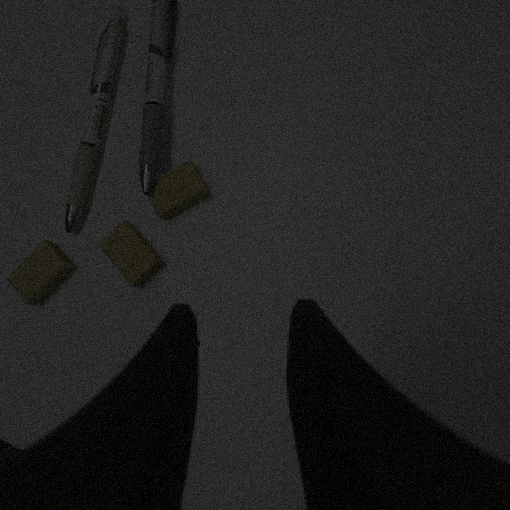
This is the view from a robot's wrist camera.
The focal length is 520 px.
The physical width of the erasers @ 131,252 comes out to 2.2 cm.
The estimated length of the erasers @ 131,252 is 3.3 cm.
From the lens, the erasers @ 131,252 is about 27.9 cm away.
